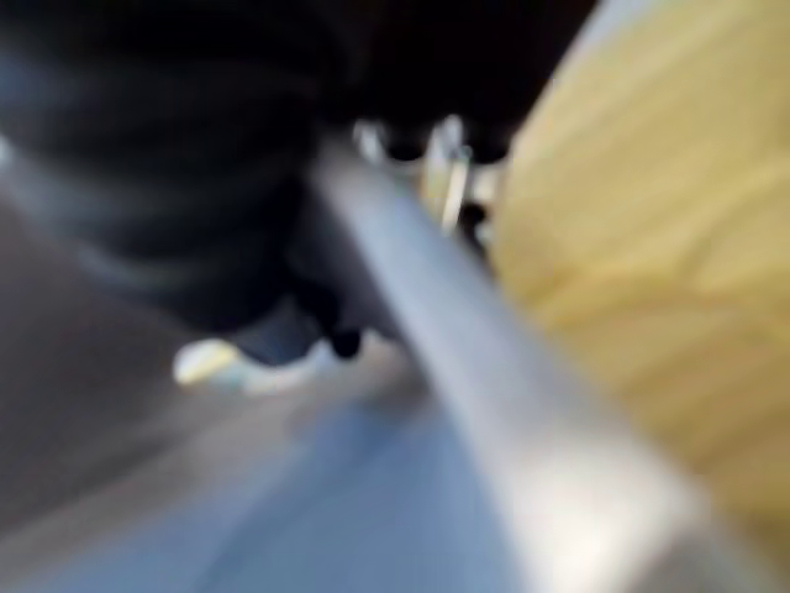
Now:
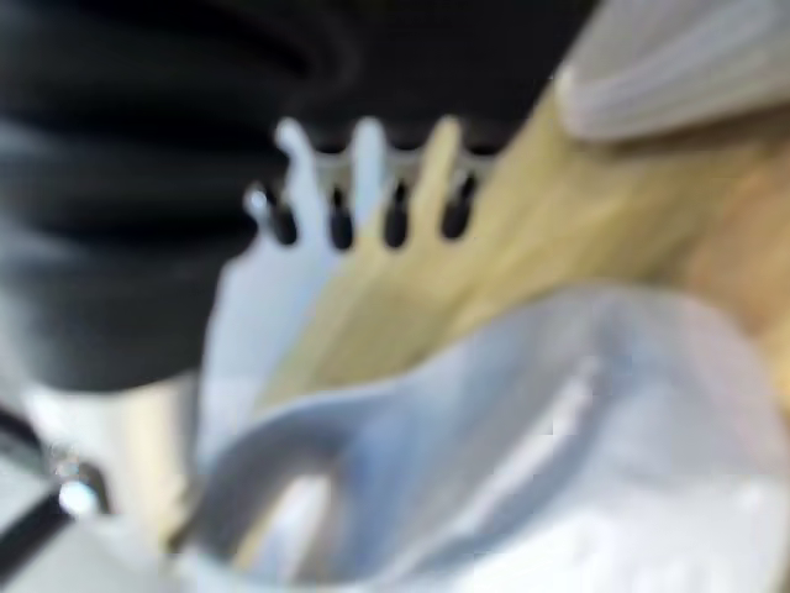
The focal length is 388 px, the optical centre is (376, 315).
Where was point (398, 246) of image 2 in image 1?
moved
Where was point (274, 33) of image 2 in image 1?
on the gripper
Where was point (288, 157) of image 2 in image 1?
on the gripper
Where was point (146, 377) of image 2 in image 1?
on the gripper
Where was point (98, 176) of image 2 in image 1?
on the gripper
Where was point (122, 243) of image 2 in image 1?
on the gripper
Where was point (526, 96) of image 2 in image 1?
on the gripper
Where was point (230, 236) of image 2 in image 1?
on the gripper
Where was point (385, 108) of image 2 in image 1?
on the gripper
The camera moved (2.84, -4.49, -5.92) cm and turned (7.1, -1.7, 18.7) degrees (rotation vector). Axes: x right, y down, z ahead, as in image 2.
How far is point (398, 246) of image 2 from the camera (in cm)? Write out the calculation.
Match in image 1: it moved, so can't triangulate
Depth ≈ 14.2 cm
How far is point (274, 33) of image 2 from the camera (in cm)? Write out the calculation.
Match in image 1: it moves with the camera, so can't triangulate
Depth ≈ 4.9 cm
